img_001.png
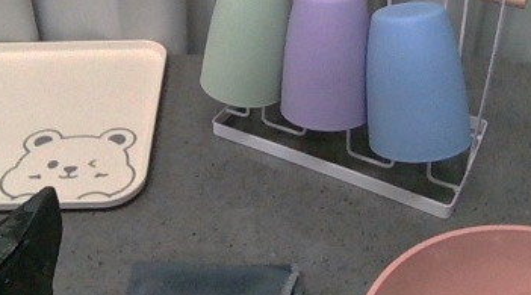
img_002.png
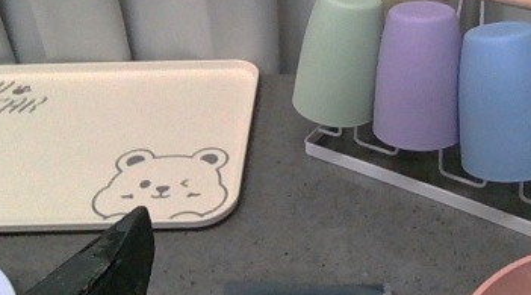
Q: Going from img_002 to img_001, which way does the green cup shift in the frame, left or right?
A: Left.
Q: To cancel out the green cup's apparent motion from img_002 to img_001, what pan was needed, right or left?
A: Left.
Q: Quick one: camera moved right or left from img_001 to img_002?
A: Left.
